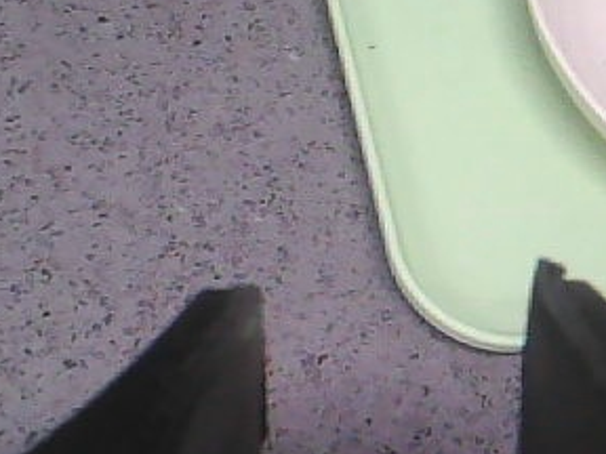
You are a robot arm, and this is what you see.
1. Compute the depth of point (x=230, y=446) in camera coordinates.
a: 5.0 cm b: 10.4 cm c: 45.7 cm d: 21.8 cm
b: 10.4 cm
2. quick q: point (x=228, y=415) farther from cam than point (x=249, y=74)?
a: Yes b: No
b: No
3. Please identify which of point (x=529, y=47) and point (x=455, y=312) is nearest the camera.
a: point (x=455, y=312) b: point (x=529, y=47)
a: point (x=455, y=312)
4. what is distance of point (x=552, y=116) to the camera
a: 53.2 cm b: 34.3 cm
b: 34.3 cm
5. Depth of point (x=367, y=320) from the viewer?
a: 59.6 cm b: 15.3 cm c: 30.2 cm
c: 30.2 cm
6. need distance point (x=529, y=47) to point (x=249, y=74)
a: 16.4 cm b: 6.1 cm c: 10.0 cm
c: 10.0 cm
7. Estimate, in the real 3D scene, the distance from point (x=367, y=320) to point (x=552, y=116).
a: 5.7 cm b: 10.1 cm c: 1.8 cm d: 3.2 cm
b: 10.1 cm
